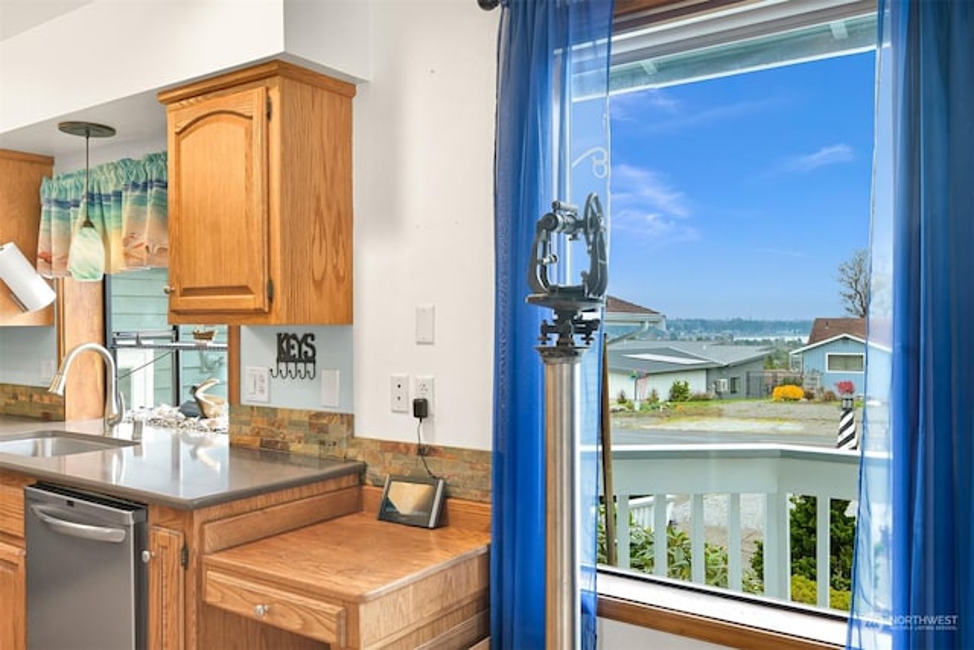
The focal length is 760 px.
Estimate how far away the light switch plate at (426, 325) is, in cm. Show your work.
Edges: (425, 305), (425, 344)
Real size ≈ 11.9 cm
Size in pixels = 344 − 305 = 39 px
Depth = focal length × real size ÷ size in pixels = 760 × 11.9 ÷ 39 = 231.9 cm
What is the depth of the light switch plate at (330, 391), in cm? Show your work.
Edges: (330, 369), (330, 407)
Real size ≈ 12.5 cm
Size in pixels = 407 − 369 = 38 px
Depth = focal length × real size ÷ size in pixels = 760 × 12.5 ÷ 38 = 250.0 cm
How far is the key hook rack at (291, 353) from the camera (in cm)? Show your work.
Edges: (293, 332), (293, 379)
Real size ≈ 15.9 cm
Size in pixels = 379 − 332 = 47 px
Depth = focal length × real size ÷ size in pixels = 760 × 15.9 ÷ 47 = 257.1 cm
